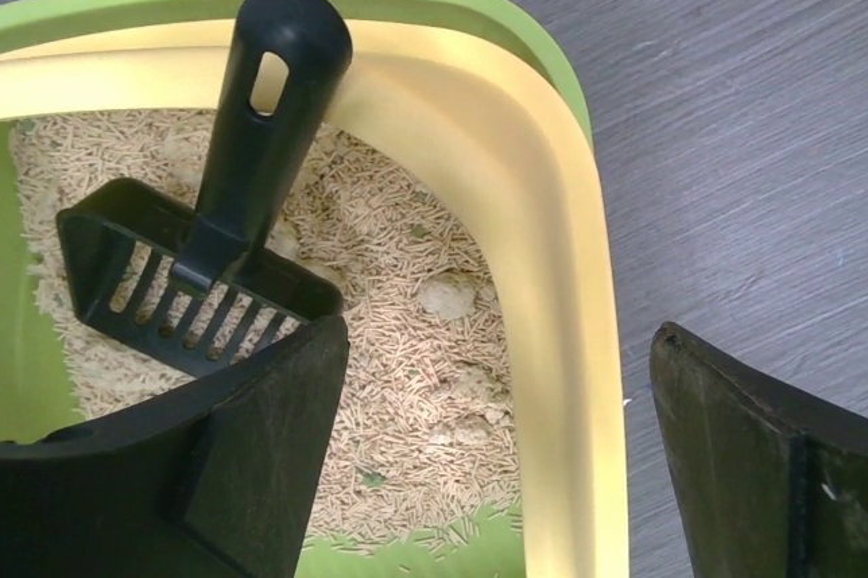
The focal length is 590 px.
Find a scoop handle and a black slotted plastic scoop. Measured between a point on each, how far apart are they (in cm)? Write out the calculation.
Scoop handle: pixel (289, 22), depth ≈ 10.9 cm
Black slotted plastic scoop: pixel (209, 237), depth ≈ 16.4 cm
Offset across the image ≈ 5.7 cm
Depth offset = 16.4 - 10.9 = 5.5 cm
Total distance = √(offset across the image² + depth offset²) = √(5.7² + 5.5²) = 7.9 cm
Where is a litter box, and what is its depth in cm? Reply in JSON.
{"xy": [150, 19], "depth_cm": 20.6}
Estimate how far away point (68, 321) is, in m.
0.266
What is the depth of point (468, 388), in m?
0.279
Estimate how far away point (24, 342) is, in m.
0.265
